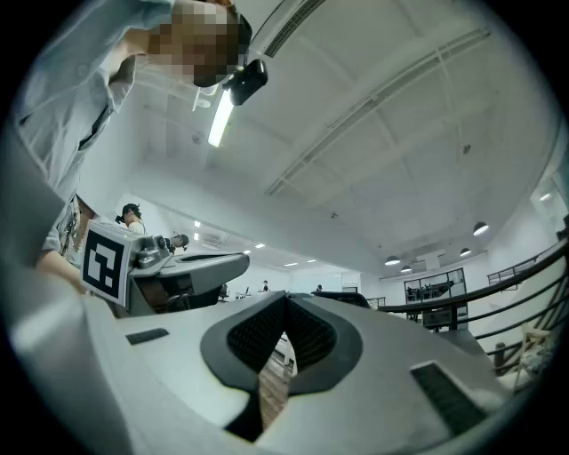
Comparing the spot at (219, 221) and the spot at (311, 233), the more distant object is the spot at (311, 233).
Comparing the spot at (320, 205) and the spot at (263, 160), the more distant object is the spot at (320, 205).
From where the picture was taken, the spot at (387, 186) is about 2.67m away.
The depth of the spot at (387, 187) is 2.70m.
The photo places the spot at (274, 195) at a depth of 3.32m.
